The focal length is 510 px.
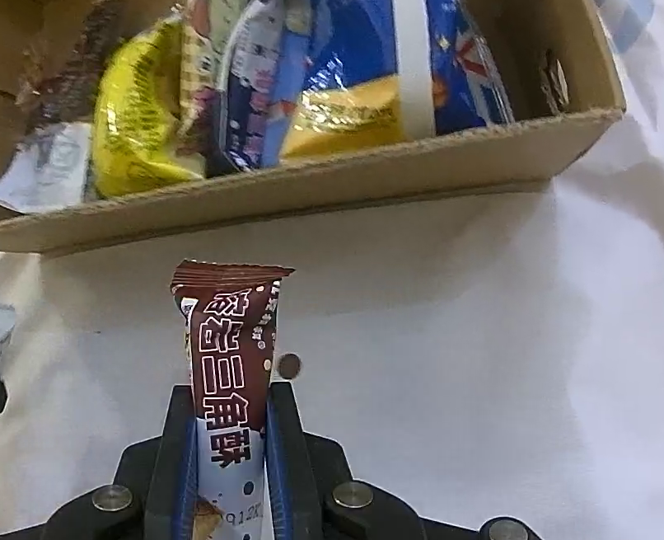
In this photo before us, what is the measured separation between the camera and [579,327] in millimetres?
171

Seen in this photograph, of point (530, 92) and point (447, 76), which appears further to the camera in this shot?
point (530, 92)

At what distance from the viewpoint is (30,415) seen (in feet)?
0.73

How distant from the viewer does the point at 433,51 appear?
13.2 cm

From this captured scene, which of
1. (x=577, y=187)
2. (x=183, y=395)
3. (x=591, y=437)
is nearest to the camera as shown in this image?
(x=183, y=395)

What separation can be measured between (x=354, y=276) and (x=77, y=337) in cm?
14.1

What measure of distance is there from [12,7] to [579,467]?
377 millimetres

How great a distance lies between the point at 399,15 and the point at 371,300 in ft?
0.35

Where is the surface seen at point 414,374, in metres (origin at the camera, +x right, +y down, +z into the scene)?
(0.031, 0.038, 0.184)

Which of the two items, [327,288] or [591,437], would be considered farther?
[327,288]

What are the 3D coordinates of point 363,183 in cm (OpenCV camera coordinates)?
(1.0, -2.7, 15.7)

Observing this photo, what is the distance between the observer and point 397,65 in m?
0.14

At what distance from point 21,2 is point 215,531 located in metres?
0.32

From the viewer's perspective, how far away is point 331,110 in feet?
0.51

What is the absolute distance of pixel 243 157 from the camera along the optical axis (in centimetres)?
17.8

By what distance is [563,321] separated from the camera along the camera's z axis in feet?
0.57

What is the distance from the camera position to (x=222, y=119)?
17.4 centimetres

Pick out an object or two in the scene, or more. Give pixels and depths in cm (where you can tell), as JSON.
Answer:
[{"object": "white cloth", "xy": [624, 342], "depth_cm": 16.4}, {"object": "brown snack packet", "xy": [232, 359], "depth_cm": 11.0}, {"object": "open cardboard box", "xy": [220, 218]}]
